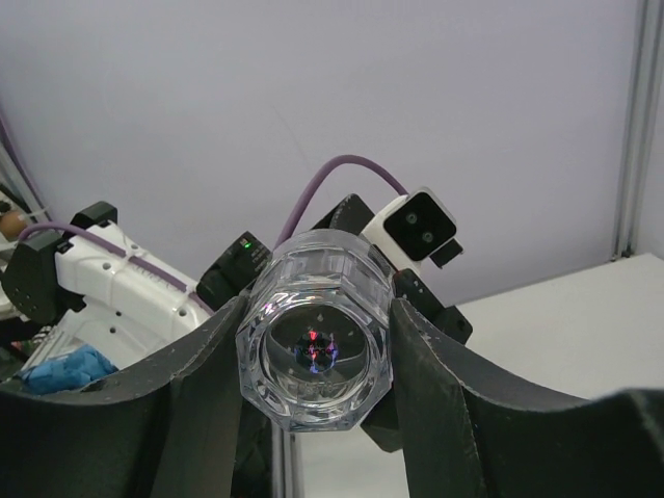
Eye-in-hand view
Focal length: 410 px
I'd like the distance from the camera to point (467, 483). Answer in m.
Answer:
Roughly 0.070 m from the viewpoint.
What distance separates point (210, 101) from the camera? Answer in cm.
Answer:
Approximately 61.6 cm.
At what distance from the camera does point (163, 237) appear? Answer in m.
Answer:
Looks like 0.704 m.
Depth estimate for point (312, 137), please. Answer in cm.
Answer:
Estimated at 65.8 cm.
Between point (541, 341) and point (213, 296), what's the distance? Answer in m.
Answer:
I'd say 0.549 m.
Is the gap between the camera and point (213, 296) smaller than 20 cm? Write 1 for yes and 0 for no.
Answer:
0
